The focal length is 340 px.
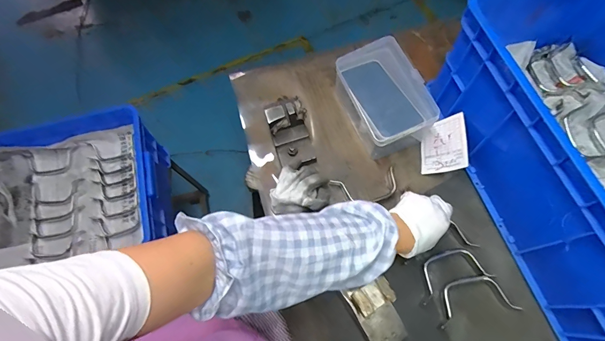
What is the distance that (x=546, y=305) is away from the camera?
49.3 cm

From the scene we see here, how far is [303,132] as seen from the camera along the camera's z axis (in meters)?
0.598

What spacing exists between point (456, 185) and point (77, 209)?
31.31 inches

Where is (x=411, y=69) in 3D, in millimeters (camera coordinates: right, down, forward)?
(185, -171, 572)

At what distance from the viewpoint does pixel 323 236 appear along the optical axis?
391 mm

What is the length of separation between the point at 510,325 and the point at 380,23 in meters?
1.596

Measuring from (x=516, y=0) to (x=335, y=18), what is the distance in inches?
55.55

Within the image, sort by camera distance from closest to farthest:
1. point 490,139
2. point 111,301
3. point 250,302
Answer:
point 111,301, point 250,302, point 490,139

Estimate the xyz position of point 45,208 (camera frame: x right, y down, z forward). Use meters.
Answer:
(-0.587, 0.086, 0.771)

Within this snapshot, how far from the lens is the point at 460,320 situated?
499mm

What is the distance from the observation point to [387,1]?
201.6 cm

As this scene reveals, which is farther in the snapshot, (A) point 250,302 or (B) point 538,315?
(B) point 538,315

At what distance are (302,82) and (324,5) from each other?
1328 millimetres

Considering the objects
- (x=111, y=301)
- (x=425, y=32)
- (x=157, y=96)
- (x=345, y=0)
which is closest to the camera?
(x=111, y=301)

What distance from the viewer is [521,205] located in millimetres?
534

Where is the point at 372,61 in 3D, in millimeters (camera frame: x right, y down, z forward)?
(129, -199, 619)

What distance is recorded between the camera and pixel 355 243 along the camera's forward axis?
0.404m

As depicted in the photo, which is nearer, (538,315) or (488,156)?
(538,315)

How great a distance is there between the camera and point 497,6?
1.675 feet

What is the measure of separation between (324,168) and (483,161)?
266 mm

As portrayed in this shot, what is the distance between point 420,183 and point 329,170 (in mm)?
157

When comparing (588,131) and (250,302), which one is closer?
(250,302)

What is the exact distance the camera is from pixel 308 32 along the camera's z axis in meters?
1.863
